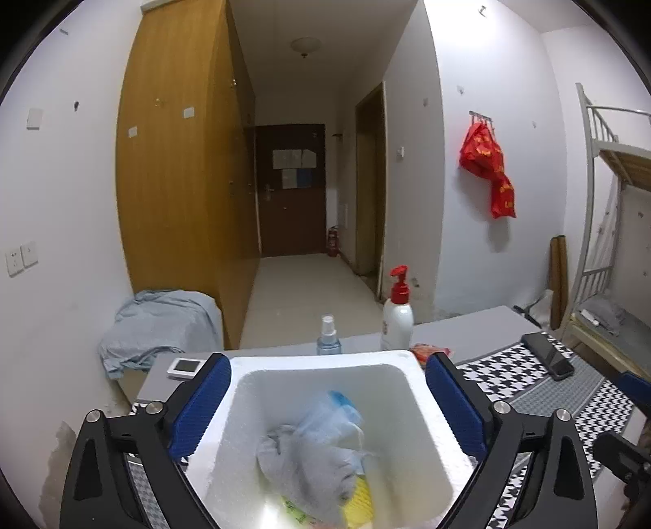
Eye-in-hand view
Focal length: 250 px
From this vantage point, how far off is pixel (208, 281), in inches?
Looks like 51 inches.
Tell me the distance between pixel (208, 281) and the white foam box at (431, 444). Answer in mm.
It's about 1380 millimeters.
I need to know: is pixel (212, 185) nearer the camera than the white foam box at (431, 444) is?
no
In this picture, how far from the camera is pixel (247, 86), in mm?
Roughly 2107 millimeters from the viewpoint.
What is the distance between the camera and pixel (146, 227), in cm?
Pixel (146, 227) sits about 110 centimeters away.
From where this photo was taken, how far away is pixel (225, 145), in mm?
Around 1473 millimeters.
